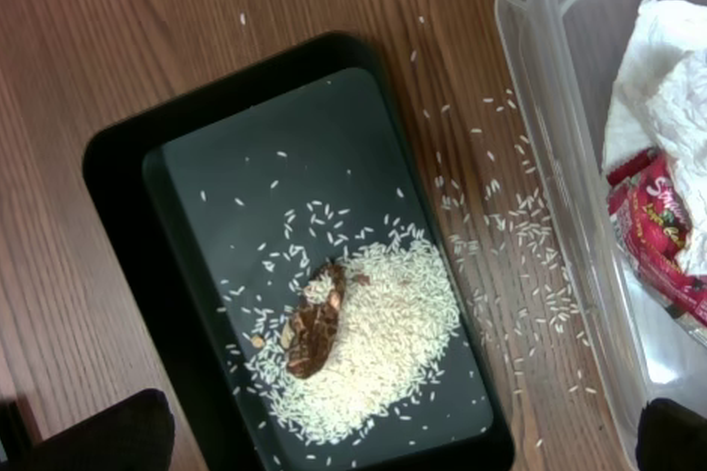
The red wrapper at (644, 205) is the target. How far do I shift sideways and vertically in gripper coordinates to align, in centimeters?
right 12.9 cm, down 2.5 cm
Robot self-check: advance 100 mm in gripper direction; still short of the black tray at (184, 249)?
yes
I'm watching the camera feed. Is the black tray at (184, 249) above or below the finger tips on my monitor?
above
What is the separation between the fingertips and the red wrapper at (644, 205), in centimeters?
around 22.2 cm
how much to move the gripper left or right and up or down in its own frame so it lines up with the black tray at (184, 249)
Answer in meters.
left 0.148 m, down 0.071 m
